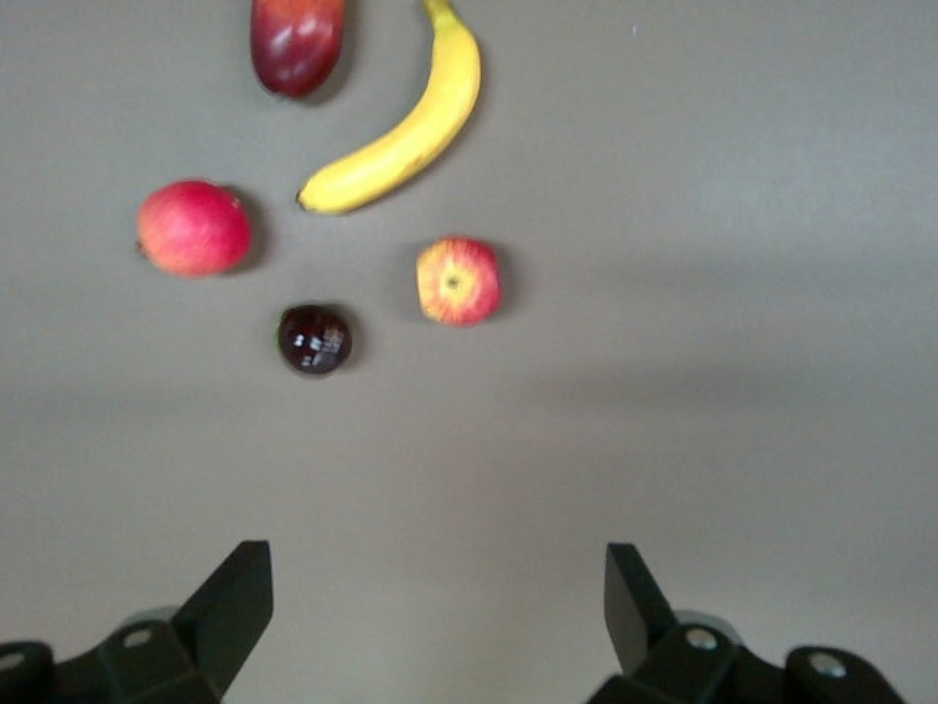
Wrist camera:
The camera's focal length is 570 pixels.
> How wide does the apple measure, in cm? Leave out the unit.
6.3
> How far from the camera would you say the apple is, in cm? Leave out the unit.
42.4
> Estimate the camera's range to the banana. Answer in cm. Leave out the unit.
42.6
